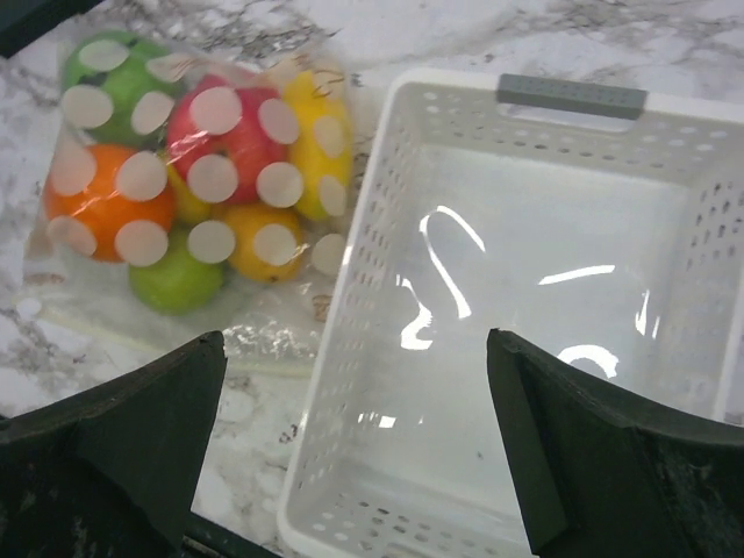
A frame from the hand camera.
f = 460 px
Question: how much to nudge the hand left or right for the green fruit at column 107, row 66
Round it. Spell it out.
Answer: left: sixteen centimetres

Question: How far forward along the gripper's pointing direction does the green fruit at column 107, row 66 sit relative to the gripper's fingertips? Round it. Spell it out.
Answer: twenty-one centimetres

